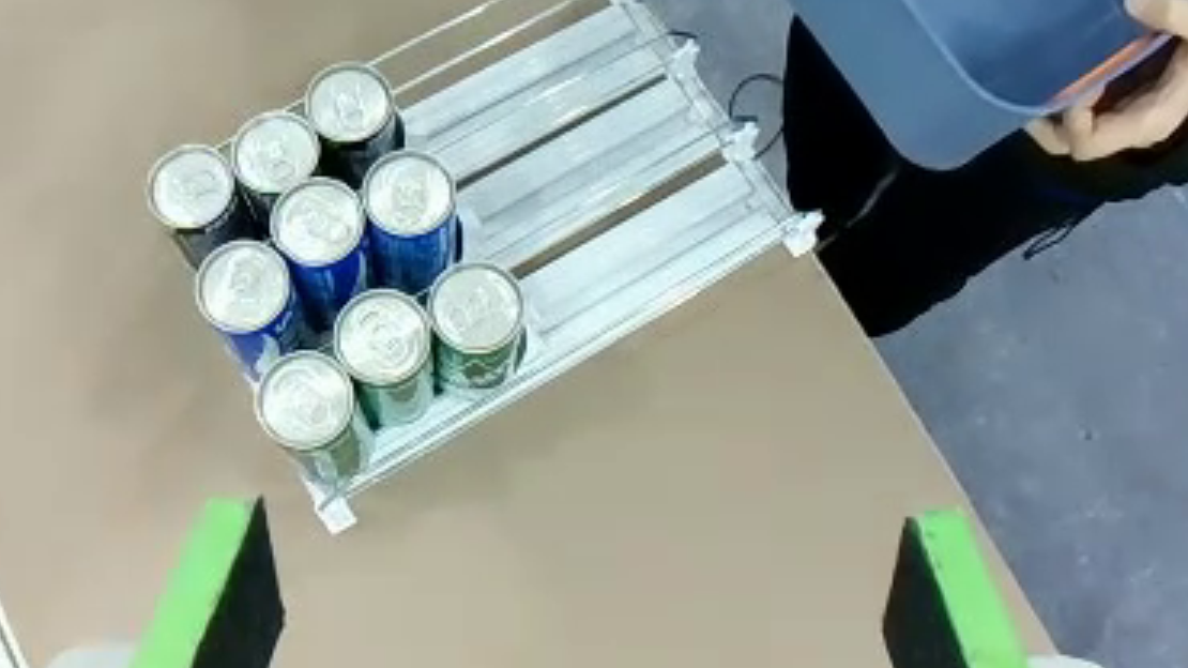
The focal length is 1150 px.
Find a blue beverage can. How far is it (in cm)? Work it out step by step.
Location: (412, 197)
Opposite edges: (367, 223), (457, 223)
Span in pixels = 457 − 367 = 90 px
Real span ≈ 4.9 cm
Depth = focal length × real span / span in pixels = 1150 × 4.9 / 90 = 62.6 cm
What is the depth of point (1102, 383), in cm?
176.1
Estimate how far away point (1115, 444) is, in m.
1.723
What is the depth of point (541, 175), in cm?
78.8
